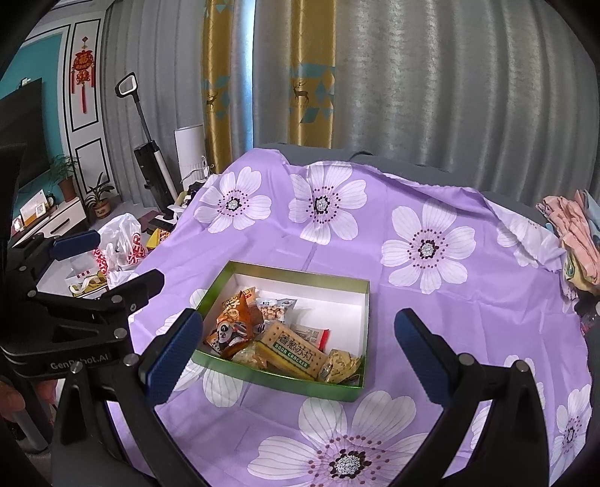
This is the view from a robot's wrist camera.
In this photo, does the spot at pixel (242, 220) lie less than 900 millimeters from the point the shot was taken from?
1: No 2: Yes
2
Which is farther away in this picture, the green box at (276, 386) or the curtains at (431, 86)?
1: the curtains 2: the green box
1
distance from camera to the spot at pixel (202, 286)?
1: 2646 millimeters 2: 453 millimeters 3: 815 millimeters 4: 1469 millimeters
2
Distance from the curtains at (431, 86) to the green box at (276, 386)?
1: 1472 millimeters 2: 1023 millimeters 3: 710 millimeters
2
